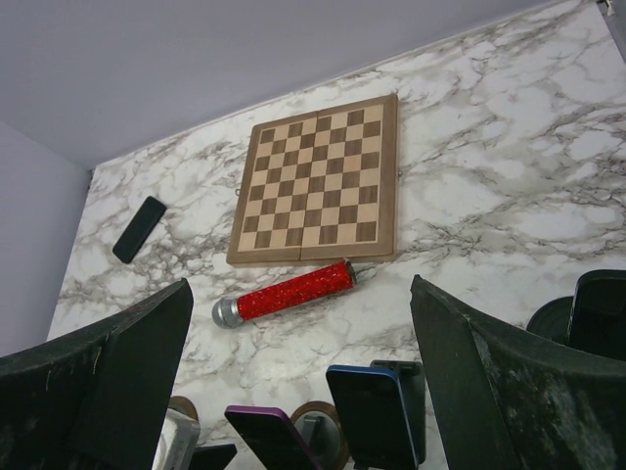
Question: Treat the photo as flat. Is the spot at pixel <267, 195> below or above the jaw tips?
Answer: Above

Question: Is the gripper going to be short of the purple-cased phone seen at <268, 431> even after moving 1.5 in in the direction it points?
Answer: No

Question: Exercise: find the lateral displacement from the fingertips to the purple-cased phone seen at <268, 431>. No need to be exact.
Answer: 4 cm left

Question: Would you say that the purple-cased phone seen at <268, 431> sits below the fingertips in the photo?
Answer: Yes

